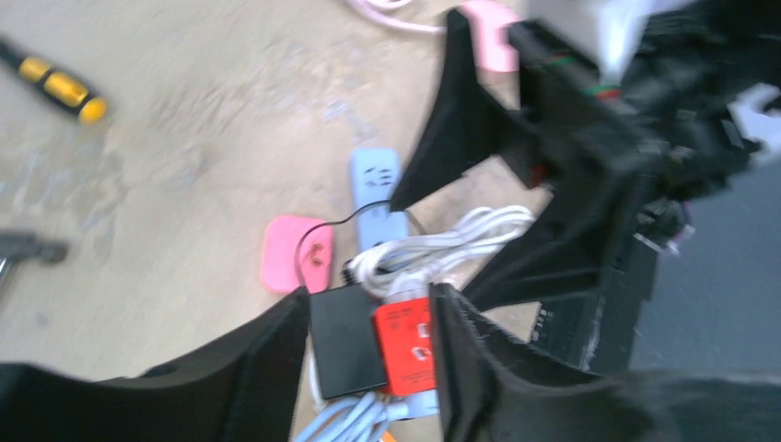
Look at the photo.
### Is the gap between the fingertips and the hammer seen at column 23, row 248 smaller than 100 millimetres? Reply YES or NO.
NO

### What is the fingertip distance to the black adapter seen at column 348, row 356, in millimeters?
134 millimetres

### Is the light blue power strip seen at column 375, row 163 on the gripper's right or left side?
left

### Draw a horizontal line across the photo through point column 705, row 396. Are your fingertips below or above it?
above

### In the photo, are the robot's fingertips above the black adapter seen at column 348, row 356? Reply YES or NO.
YES

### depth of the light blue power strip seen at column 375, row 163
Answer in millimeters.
369 millimetres

